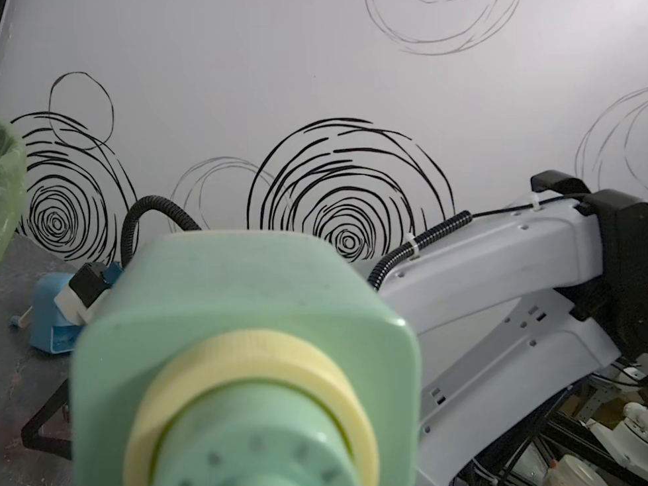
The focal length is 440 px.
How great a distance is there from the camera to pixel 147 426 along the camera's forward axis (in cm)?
5.9

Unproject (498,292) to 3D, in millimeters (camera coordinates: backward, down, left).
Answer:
(-358, 34, -124)

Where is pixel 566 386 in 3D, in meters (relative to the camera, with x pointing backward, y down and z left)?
(-0.405, 0.109, -0.191)

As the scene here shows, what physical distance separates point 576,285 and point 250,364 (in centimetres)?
38.1

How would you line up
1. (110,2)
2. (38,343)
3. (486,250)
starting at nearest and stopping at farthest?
1. (486,250)
2. (38,343)
3. (110,2)

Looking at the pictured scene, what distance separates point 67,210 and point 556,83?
0.762m

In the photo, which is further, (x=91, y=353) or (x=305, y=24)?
(x=305, y=24)

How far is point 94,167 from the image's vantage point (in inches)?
27.13

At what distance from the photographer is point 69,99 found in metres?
0.665

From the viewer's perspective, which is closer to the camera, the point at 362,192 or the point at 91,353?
the point at 91,353

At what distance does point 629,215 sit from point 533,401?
0.513 ft

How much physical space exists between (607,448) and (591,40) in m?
0.954

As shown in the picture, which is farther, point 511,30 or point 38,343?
point 511,30

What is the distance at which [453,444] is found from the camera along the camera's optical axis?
0.407 metres

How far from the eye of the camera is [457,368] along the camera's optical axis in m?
0.424

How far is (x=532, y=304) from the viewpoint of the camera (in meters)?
0.408

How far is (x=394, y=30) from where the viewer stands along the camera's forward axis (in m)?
0.640

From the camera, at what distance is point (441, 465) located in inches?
16.08

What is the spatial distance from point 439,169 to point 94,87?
0.547 meters

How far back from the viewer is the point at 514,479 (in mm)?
873

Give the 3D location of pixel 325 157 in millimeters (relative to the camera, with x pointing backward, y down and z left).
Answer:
(-679, -120, 2)

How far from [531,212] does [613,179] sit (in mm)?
392

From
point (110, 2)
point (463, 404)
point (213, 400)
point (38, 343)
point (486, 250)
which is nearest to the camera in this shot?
point (213, 400)
